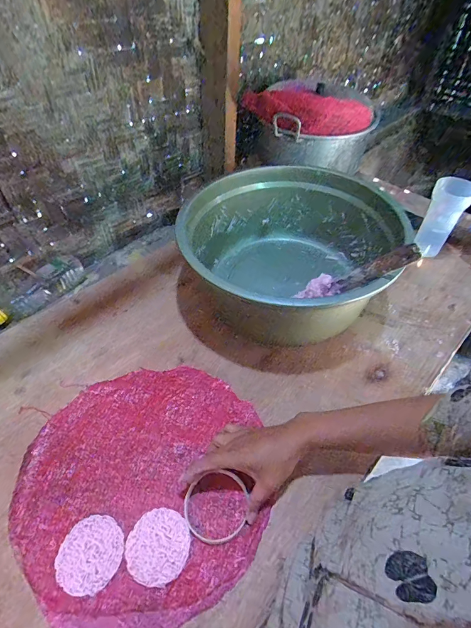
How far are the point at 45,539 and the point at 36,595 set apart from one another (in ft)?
0.184

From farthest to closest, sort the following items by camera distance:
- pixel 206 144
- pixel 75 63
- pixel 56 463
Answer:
pixel 206 144
pixel 75 63
pixel 56 463

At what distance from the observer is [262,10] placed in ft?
2.871

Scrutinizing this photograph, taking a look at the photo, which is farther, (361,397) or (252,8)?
(252,8)

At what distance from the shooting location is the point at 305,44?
101.1 cm

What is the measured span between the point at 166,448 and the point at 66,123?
0.678 m

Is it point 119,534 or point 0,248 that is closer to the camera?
point 119,534

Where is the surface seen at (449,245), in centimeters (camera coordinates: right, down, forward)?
(52.8, -16.8, 87.6)

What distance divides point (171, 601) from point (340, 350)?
0.459 m

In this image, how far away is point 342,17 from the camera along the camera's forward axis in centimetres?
102.9

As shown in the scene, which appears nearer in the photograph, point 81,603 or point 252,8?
point 81,603

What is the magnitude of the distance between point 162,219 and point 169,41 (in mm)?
427

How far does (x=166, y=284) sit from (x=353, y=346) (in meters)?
0.412

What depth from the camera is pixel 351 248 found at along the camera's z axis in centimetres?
81.2

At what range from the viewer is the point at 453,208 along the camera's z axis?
0.756 m

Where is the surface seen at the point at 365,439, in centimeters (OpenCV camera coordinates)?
(17.0, 16.5, 46.5)

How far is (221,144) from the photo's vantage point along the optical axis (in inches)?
39.16

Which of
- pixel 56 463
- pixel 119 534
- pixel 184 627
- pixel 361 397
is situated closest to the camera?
pixel 184 627

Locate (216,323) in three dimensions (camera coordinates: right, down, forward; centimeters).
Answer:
(-3.7, 1.9, 69.3)

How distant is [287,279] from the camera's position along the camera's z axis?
2.621 feet

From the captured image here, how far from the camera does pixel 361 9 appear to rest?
104.1 centimetres

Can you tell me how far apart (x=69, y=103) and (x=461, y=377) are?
176.7 centimetres

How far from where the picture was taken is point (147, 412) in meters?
0.575
